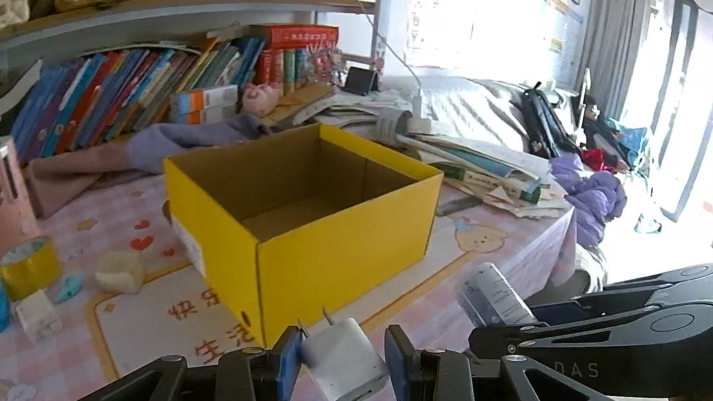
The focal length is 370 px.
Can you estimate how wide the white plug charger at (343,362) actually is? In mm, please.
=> Around 26 millimetres, I'd say.
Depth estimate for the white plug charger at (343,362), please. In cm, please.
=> Roughly 13.1 centimetres.
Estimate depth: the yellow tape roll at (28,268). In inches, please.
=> Roughly 12.2 inches from the viewpoint.
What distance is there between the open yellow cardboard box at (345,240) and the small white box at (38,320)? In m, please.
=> Looks like 0.332 metres.
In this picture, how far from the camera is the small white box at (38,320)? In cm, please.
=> It's about 27.7 centimetres away.
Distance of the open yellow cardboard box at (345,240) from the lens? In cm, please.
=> The camera is 33.4 centimetres from the open yellow cardboard box at (345,240).
